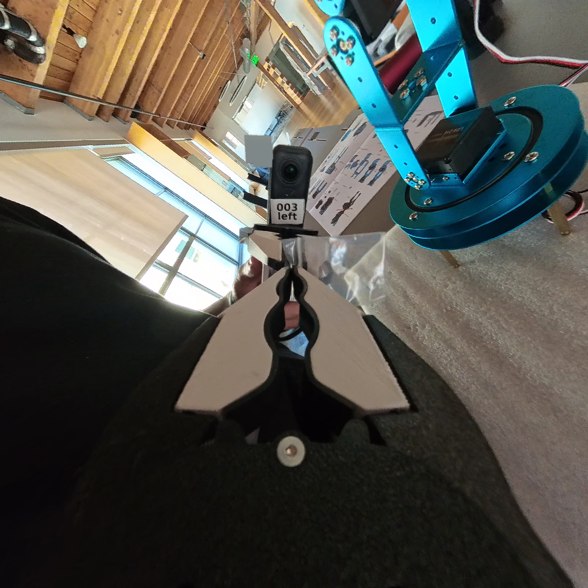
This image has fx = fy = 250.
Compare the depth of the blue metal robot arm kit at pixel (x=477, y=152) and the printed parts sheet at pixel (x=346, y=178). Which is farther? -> The printed parts sheet, by depth.
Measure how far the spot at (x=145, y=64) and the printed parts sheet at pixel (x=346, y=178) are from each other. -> Roughly 573.0 centimetres.
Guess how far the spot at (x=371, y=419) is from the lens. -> I'd estimate 6.2 centimetres.
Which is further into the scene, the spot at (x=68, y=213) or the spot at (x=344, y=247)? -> The farther one is the spot at (x=68, y=213).
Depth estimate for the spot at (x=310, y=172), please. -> I'd say 26.4 centimetres.
